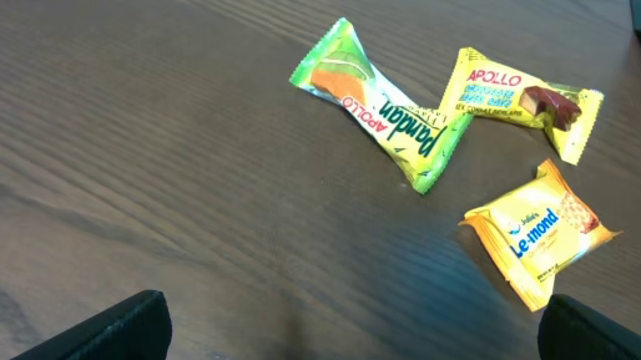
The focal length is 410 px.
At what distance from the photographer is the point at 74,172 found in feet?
0.769

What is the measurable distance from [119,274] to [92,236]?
0.027 metres

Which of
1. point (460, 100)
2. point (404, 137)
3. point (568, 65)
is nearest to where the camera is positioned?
point (404, 137)

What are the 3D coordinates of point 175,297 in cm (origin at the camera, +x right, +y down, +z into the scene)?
(-6.9, 5.6, 20.0)

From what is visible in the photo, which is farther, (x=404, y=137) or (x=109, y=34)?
(x=109, y=34)

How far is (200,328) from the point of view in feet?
0.634

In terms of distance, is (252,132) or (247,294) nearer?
(247,294)

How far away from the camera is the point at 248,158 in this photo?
25.0 centimetres

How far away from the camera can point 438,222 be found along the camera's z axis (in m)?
0.236

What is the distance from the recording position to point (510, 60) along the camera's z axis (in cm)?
33.7

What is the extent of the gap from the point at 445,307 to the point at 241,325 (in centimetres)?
10.3

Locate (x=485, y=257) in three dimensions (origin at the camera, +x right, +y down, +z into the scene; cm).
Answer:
(9.5, 4.4, 22.6)

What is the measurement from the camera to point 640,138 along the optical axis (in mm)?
297

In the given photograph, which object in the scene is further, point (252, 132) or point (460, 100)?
point (460, 100)

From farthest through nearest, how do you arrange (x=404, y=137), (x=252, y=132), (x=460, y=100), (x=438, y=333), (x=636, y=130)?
(x=636, y=130), (x=460, y=100), (x=252, y=132), (x=404, y=137), (x=438, y=333)

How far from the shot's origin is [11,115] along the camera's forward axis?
253 millimetres

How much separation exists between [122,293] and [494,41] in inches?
13.50

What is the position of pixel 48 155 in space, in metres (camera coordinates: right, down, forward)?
(-0.153, -0.014, 0.239)

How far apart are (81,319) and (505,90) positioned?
27.7cm

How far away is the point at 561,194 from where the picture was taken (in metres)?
0.223

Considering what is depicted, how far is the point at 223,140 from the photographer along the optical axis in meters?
0.257

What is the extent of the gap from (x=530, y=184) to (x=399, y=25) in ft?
0.629

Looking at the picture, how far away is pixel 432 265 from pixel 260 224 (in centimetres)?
9.7
